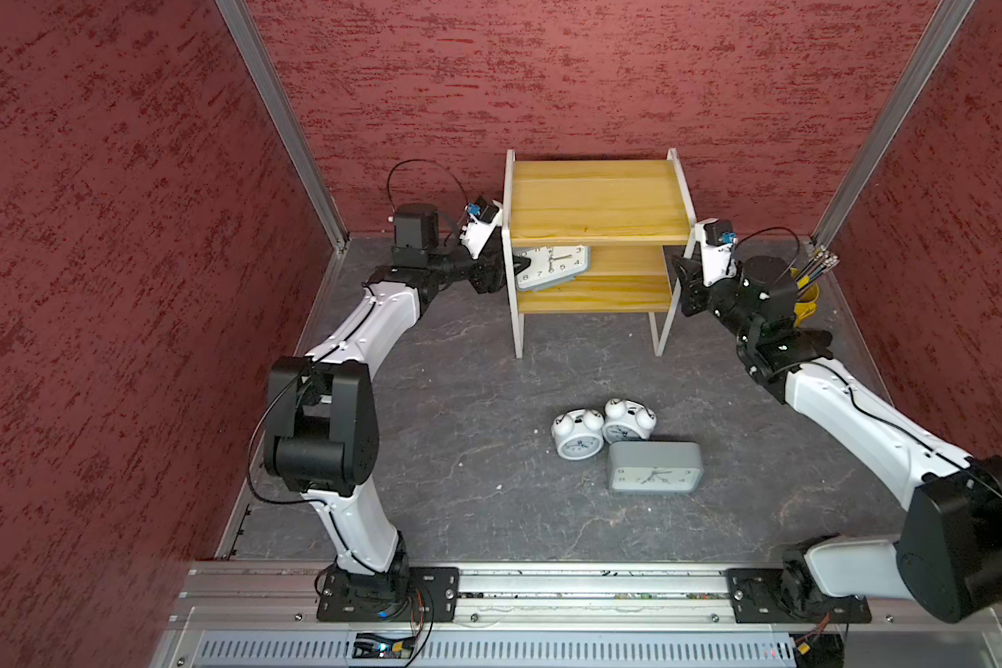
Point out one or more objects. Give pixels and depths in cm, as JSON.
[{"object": "perforated grey cable tray", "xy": [769, 648], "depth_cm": 72.0}]
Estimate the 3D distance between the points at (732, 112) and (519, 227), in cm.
53.1
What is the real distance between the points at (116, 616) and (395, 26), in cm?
94.6
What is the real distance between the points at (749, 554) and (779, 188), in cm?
77.2
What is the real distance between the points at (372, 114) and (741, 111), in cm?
73.9
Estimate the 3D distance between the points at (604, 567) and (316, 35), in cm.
102.1
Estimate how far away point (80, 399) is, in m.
0.594
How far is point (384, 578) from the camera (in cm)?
63.9
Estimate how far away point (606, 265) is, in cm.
94.6
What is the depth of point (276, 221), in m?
1.003
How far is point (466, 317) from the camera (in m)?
1.081
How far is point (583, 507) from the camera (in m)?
0.841
